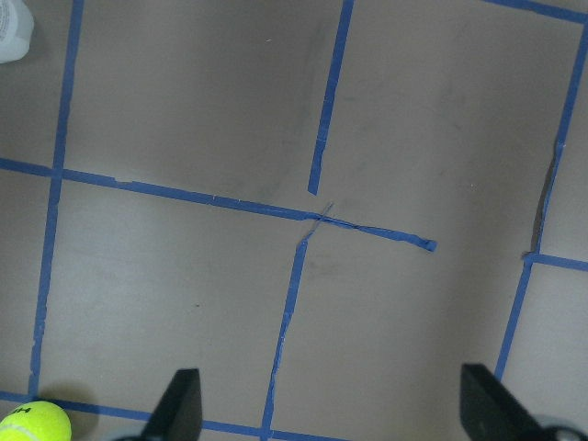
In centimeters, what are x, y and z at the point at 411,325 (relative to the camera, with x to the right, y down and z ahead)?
(12.2, 11.1, 45.2)

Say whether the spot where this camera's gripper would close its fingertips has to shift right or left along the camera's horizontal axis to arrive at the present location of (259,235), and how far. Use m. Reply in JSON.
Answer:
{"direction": "left", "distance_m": 0.048}

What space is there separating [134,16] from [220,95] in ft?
0.340

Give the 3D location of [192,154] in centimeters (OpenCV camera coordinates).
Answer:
(-10.0, -6.4, 41.4)

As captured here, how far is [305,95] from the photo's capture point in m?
0.411

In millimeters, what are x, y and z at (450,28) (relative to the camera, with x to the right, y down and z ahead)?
(148, -185, 410)

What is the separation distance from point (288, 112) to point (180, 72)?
0.108 metres

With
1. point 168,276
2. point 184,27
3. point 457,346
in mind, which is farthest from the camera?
point 457,346

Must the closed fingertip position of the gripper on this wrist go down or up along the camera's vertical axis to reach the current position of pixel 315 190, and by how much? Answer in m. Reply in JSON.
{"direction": "up", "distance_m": 0.087}

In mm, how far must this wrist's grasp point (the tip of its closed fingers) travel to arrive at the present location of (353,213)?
282

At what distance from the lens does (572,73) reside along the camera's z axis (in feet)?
1.384

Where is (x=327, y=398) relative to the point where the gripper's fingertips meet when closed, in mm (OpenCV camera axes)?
(22, 133, 299)

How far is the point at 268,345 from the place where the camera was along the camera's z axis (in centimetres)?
44.7

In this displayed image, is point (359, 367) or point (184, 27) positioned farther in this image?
point (359, 367)

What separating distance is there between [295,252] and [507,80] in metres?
0.270

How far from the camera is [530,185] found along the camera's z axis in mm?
437

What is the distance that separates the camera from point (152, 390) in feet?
1.469

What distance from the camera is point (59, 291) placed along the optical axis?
0.428 metres

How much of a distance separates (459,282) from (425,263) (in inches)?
1.69

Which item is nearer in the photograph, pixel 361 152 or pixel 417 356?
pixel 361 152

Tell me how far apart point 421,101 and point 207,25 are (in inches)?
8.51

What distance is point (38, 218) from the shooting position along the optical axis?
16.38 inches

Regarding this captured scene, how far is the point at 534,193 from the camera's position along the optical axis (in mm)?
438

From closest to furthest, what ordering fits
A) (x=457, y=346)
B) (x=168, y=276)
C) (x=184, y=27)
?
(x=184, y=27) → (x=168, y=276) → (x=457, y=346)

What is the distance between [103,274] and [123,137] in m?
0.138

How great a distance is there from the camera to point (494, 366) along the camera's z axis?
0.464 meters

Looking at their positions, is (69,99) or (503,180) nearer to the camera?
(69,99)
